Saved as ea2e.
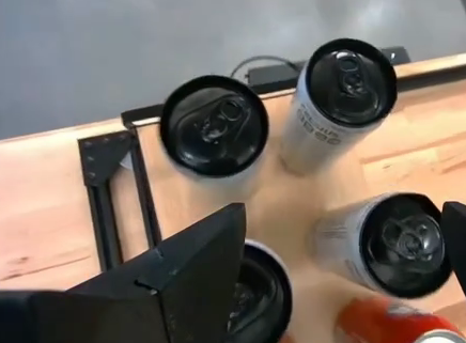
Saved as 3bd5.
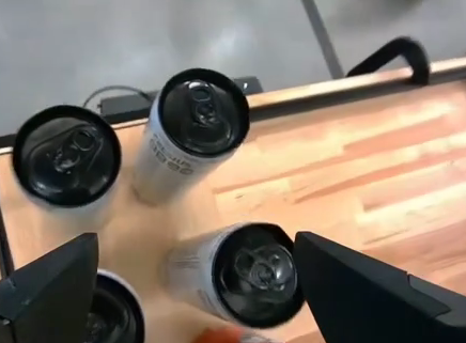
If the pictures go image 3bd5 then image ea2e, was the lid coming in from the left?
yes
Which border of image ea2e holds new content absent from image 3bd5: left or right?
left
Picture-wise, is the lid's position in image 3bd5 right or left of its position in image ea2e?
left
